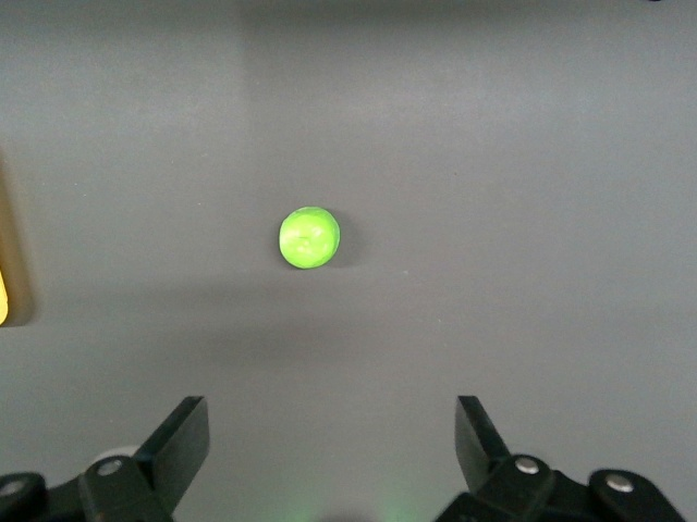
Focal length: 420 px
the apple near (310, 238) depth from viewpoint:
50.1 cm
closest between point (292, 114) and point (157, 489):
Point (157, 489)
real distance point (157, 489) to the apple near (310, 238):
39.4 cm
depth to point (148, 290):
59.0 cm
